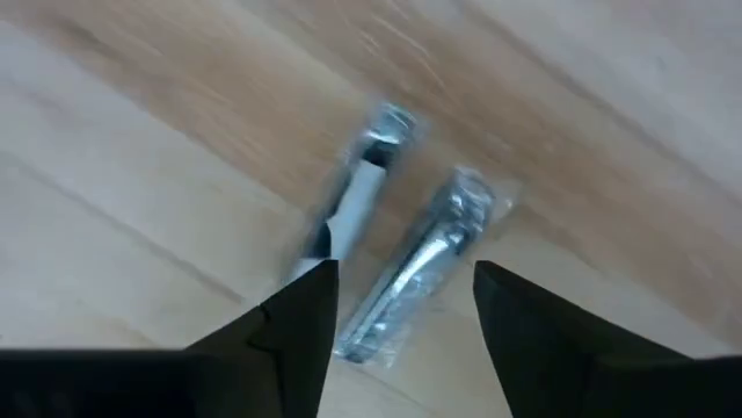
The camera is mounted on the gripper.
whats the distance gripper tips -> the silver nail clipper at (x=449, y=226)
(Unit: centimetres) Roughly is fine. 2
